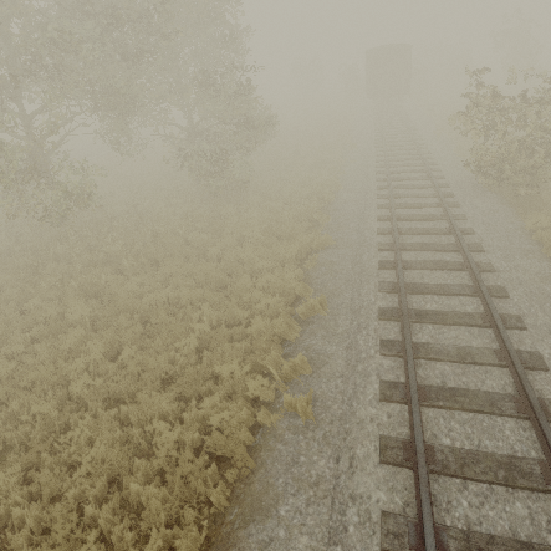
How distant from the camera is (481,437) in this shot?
229 inches

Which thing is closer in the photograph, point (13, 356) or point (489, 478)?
point (489, 478)

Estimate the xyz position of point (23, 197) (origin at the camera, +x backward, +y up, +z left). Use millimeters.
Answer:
(-12118, 2565, 8213)

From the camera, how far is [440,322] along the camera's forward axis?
790cm

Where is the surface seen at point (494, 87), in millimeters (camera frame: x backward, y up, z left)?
(-13318, 6347, -7282)

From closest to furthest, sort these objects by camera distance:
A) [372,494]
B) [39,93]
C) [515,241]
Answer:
[372,494]
[515,241]
[39,93]

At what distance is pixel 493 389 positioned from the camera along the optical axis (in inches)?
256

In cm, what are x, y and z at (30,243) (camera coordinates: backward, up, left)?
(-1414, 124, 917)

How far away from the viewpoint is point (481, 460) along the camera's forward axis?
17.9ft

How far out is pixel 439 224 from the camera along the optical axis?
11891mm

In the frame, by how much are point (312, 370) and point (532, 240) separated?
7.56 metres

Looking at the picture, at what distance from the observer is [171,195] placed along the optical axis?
681 inches

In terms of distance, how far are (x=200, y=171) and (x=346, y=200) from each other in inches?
248

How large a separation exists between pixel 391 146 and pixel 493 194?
8150mm

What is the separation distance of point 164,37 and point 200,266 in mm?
7991

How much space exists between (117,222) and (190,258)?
4422 millimetres

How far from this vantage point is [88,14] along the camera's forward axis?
1172 cm

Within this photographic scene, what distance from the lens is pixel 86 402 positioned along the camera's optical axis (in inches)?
308

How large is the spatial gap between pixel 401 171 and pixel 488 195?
12.6ft

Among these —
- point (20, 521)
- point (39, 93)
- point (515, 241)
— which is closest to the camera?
point (20, 521)

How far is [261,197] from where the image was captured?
16.8 m

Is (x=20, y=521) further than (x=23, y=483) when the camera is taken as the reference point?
No
